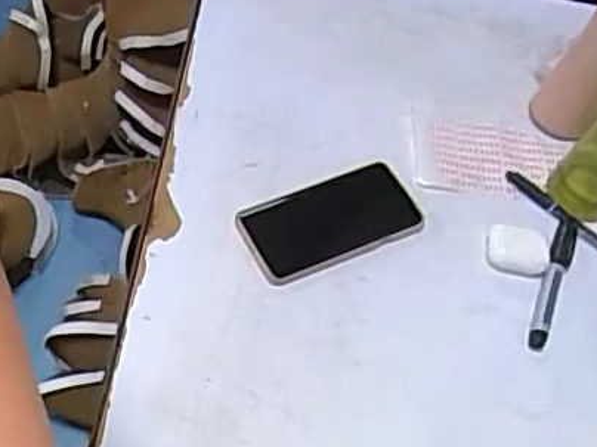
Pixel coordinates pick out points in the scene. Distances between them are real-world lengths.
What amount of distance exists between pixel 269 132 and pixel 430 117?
0.570 feet

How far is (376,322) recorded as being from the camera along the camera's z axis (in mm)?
758

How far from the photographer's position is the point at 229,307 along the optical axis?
72.6 cm

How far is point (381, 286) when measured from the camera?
779 mm

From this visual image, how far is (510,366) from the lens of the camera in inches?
30.17

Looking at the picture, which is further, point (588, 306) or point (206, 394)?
point (588, 306)

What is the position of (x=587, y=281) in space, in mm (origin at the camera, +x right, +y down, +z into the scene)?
(259, 55, 837)

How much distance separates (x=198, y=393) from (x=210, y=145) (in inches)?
10.27

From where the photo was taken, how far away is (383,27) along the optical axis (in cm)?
99.2

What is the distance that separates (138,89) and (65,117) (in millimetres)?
230

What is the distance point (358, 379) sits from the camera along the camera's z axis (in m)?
0.715

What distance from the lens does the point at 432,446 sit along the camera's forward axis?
70.2 cm

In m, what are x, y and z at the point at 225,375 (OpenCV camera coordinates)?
(-0.062, 0.126, 0.690)

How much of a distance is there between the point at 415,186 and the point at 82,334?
69.2 cm

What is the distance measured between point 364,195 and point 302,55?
7.97 inches

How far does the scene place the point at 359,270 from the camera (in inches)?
30.63

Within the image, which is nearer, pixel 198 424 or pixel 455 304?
pixel 198 424

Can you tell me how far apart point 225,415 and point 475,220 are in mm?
318

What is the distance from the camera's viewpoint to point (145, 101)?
1572 millimetres

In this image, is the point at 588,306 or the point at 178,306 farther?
the point at 588,306

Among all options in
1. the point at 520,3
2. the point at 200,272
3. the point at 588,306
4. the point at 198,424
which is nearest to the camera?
the point at 198,424

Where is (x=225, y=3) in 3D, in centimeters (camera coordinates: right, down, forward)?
(-8.4, -24.5, 94.5)

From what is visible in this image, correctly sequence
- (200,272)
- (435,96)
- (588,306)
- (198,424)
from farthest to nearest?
(435,96), (588,306), (200,272), (198,424)
